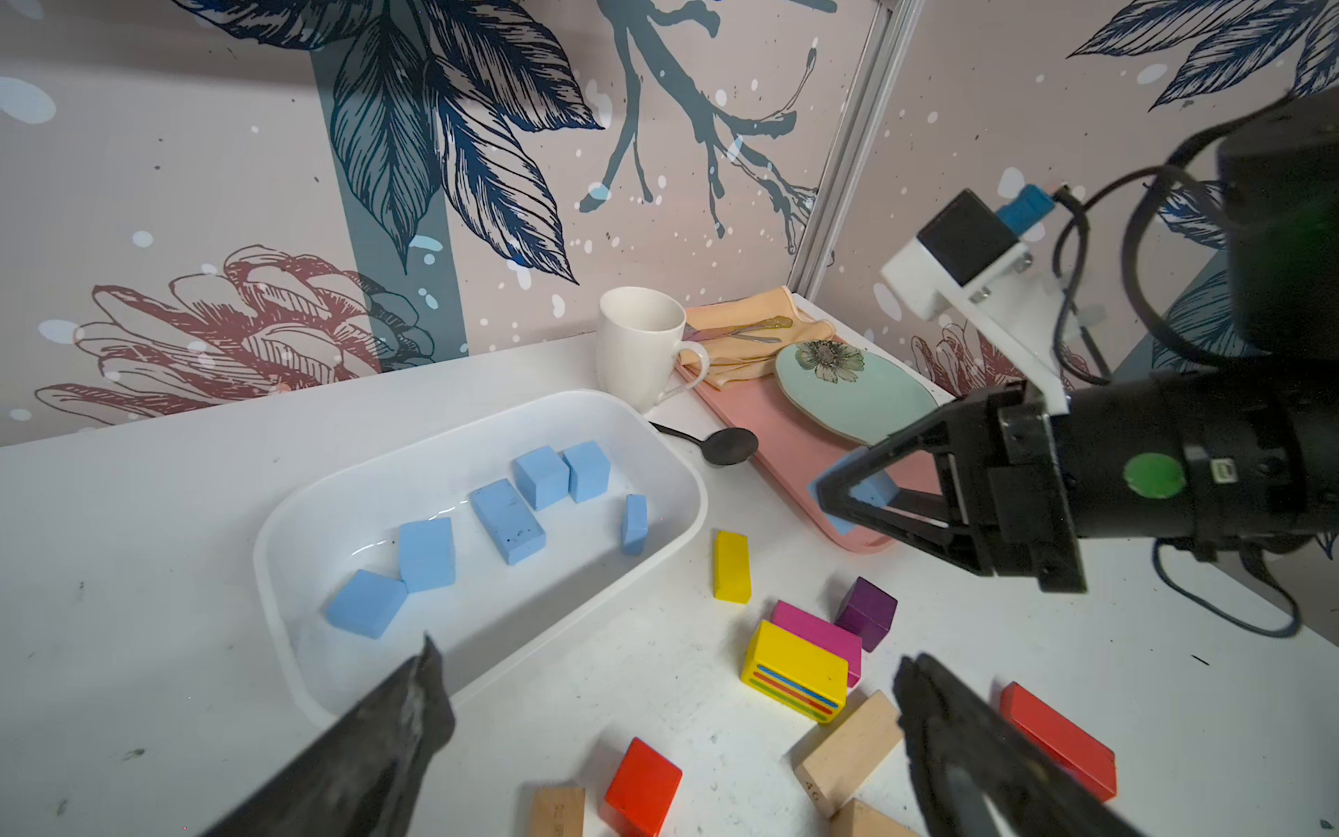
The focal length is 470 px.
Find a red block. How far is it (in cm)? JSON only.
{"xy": [1076, 751], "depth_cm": 29.2}
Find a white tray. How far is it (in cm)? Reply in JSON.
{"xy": [490, 620], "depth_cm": 30.2}
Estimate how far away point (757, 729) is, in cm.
28.4
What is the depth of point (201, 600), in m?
0.279
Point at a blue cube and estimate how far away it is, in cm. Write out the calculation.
Position in the image: (369, 600)
Edges: (343, 587), (392, 619)
Span in pixels = √((392 - 343)² + (619 - 587)²) = 59 px
Actual span ≈ 3.6 cm
Depth = focal length × actual span / span in pixels = 470 × 3.6 / 59 = 28.7 cm
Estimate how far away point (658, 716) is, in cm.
27.8
